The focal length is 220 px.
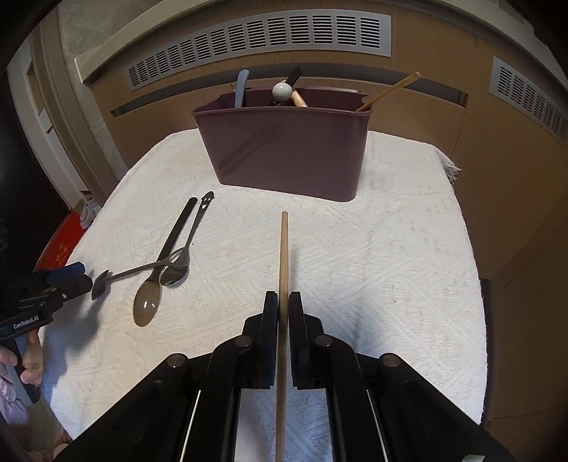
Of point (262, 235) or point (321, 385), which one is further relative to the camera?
point (262, 235)

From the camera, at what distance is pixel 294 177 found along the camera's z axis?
224 millimetres

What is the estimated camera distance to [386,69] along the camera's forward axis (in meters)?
0.241

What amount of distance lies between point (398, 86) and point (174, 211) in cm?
27.3

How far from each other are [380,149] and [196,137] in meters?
0.342

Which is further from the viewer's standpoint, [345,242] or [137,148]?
[137,148]

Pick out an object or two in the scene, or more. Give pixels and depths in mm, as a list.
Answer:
- maroon plastic utensil bin [287,149]: 198 mm
- thin wooden chopstick [283,256]: 148 mm

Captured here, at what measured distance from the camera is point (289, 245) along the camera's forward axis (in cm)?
20.2

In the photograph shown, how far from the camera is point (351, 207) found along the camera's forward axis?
0.223 metres

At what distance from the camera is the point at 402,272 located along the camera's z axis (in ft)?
0.562

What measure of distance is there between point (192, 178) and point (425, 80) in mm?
410

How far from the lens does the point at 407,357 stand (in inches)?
5.02

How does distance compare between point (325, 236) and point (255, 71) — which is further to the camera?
point (255, 71)

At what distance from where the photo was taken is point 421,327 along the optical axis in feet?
0.457

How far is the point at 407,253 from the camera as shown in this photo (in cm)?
18.1

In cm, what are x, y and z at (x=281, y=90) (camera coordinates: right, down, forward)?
(-0.1, -15.4, 18.7)

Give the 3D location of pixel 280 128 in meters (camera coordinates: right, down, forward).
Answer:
(-0.002, -0.102, 0.181)

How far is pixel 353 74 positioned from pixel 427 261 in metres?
0.314
